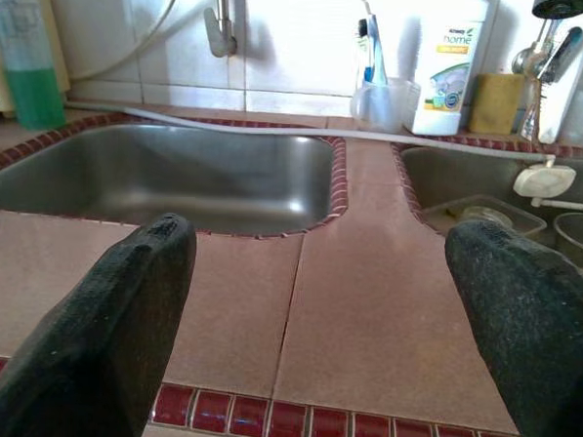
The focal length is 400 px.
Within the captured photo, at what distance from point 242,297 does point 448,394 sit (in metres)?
0.133

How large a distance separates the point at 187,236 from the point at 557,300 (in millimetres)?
74

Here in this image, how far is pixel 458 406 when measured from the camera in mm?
198

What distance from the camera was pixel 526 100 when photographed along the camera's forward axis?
608mm

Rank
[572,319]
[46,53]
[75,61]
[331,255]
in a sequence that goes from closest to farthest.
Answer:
1. [572,319]
2. [331,255]
3. [46,53]
4. [75,61]

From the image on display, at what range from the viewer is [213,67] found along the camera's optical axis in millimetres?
667

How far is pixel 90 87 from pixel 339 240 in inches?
24.23

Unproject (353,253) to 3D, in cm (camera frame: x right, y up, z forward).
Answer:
(5.0, -2.7, 31.3)

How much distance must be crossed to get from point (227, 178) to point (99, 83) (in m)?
0.305

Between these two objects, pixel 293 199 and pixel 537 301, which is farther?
pixel 293 199

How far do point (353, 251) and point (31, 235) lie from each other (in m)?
0.263

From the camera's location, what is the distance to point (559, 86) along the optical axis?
0.552 meters

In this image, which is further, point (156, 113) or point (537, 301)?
point (156, 113)

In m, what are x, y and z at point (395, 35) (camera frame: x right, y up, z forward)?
(0.165, 0.291, 0.610)

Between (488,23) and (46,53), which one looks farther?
(488,23)

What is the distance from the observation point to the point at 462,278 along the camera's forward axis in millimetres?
94

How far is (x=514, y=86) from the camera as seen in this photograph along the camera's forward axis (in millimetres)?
593

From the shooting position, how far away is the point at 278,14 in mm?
616

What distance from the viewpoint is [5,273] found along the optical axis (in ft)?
0.899

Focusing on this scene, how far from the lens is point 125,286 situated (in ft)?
0.215

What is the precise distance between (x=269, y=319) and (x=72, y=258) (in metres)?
0.161

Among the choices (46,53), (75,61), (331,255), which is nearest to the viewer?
(331,255)

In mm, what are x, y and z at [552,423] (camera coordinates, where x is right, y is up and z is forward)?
(44, -35, 67)
